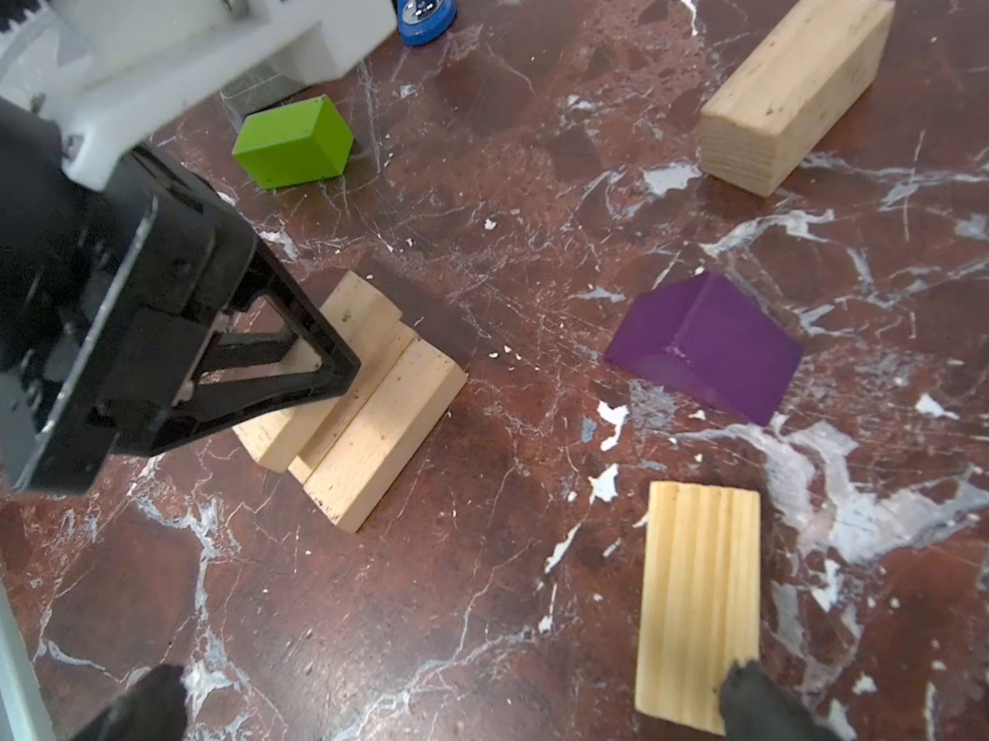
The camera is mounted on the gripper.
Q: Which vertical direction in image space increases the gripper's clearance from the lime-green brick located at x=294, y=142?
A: down
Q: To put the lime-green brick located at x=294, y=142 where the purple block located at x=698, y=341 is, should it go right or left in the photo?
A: right
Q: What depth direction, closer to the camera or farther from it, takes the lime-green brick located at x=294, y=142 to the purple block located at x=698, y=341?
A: closer
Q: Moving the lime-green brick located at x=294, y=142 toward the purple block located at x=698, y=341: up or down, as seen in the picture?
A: down
